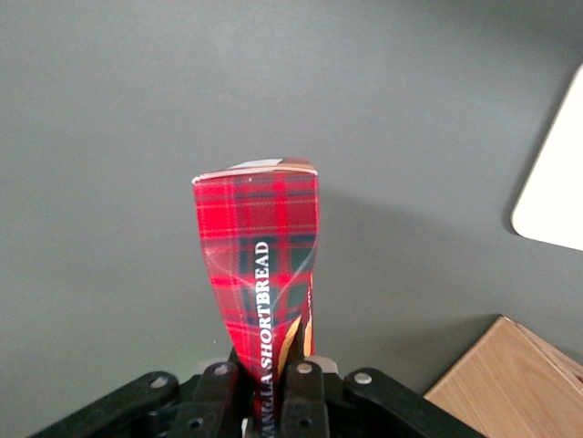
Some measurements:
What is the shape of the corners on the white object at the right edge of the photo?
The visible corner of the white object is rounded.
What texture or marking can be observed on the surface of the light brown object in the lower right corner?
The light brown object displays a wood grain pattern.
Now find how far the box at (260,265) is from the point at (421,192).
459 mm
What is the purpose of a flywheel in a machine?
A flywheel stores rotational energy and helps to keep the speed of a machine steady.
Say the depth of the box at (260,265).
127 mm
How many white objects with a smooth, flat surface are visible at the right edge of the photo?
One white object.
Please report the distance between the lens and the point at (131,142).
518 mm
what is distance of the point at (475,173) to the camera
522 mm
